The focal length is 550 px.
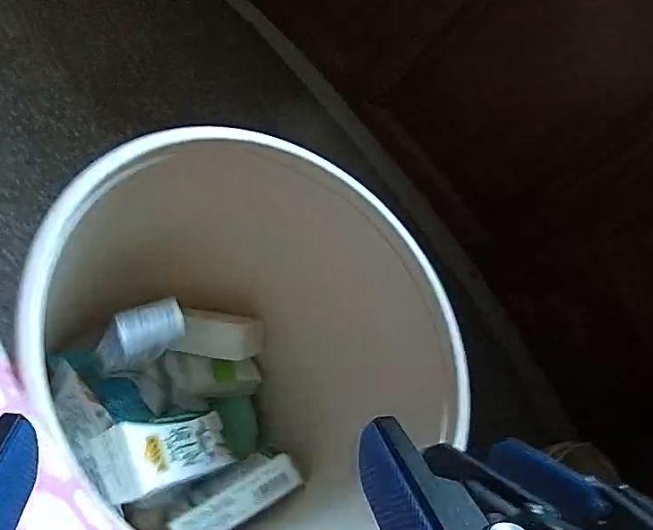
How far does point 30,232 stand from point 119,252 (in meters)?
0.443

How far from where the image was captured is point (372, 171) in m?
1.103

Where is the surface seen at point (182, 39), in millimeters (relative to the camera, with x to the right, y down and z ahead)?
(-269, -455, 1015)

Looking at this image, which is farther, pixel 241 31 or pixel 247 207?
pixel 241 31

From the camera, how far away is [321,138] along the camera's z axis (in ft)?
3.519

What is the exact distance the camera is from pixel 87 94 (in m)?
0.846

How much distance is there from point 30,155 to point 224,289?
503 millimetres

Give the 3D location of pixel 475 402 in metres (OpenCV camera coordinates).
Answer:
(0.283, 0.246, 0.980)

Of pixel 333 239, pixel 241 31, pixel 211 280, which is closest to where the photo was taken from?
pixel 333 239

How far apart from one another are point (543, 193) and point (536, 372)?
1.207 feet

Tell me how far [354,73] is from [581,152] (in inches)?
17.72

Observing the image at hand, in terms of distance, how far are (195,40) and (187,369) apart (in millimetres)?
815

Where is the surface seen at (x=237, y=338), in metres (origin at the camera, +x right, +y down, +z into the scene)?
(-0.072, 0.060, 0.445)

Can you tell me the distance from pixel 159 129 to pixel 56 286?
2.226ft

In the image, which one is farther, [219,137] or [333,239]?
[333,239]

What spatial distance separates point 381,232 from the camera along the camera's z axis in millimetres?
378

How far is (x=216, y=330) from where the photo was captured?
43.9 centimetres

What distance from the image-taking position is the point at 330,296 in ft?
1.385

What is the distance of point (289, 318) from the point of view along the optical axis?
1.493 feet

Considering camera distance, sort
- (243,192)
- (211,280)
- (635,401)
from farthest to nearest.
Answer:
(635,401) → (211,280) → (243,192)

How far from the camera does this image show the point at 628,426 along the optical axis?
960 mm

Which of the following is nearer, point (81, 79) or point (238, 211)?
point (238, 211)

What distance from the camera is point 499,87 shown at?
0.853m
